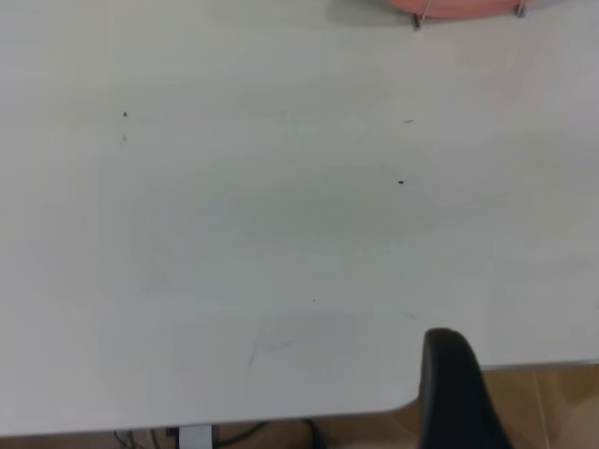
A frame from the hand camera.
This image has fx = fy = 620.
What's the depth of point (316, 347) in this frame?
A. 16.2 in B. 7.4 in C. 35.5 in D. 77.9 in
A.

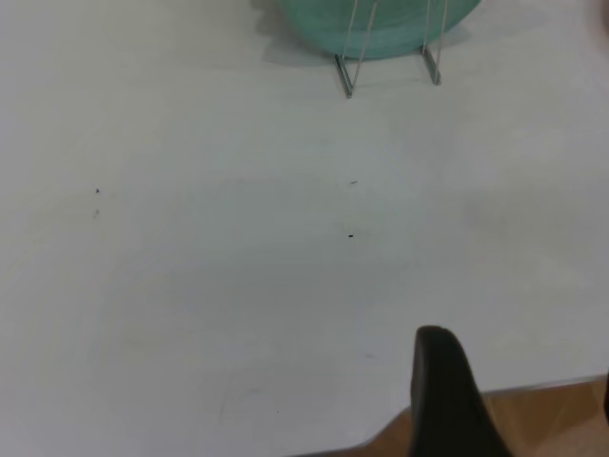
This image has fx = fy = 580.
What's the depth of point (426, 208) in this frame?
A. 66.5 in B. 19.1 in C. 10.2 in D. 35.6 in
B.

